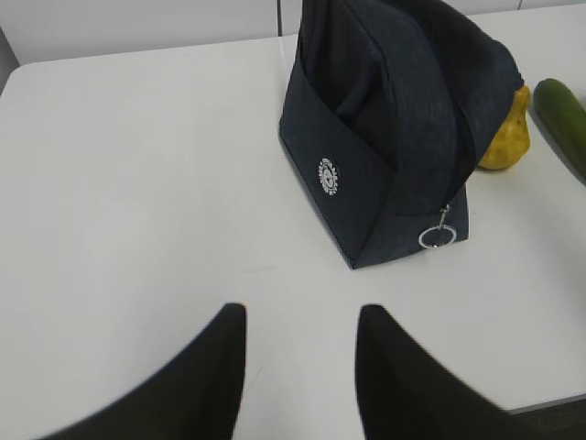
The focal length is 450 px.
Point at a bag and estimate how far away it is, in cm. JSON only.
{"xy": [394, 128], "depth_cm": 27.7}
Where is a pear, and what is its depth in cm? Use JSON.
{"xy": [508, 137], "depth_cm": 40.2}
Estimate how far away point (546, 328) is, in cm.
32.7
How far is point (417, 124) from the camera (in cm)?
27.3
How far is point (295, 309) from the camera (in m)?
0.341
